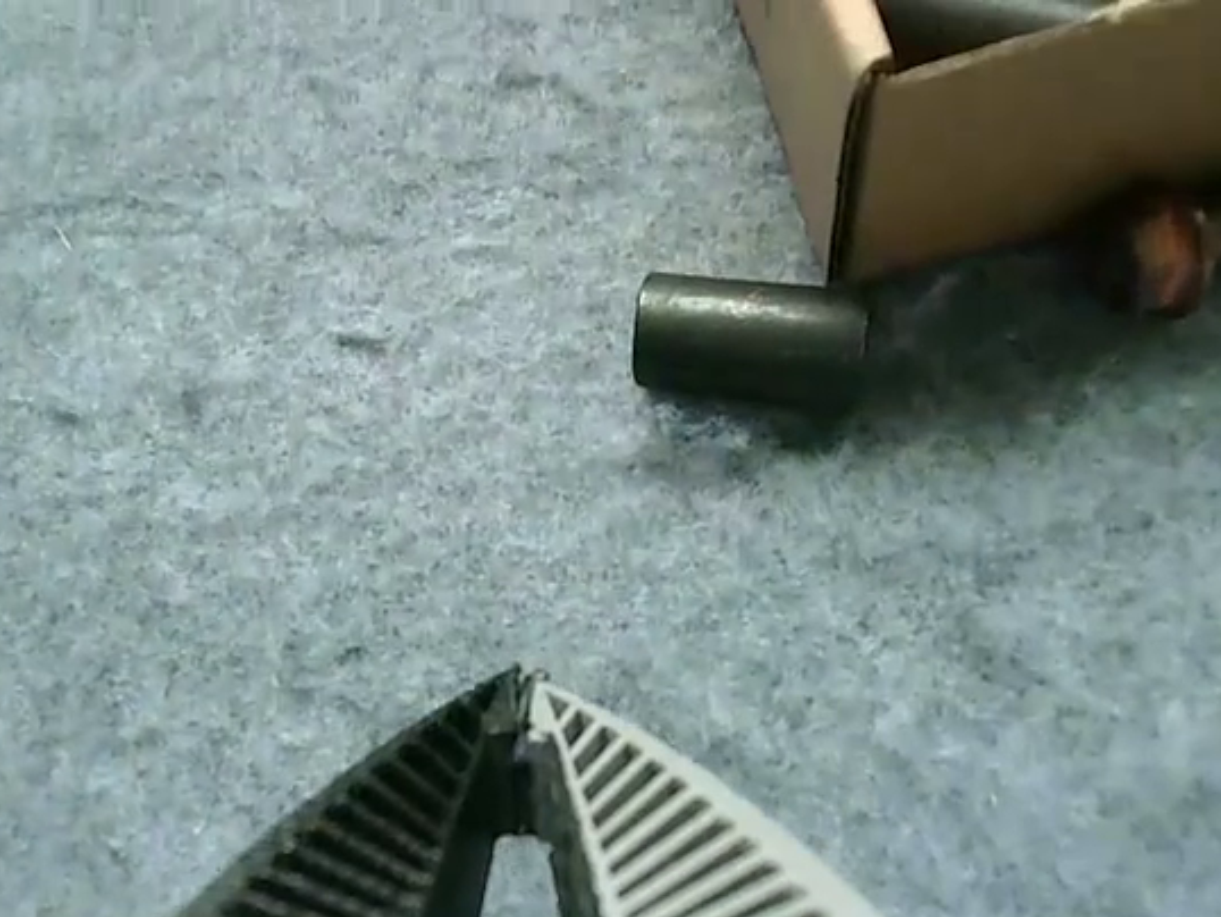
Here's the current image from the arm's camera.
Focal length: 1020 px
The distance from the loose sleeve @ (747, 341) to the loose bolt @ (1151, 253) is 2 inches.
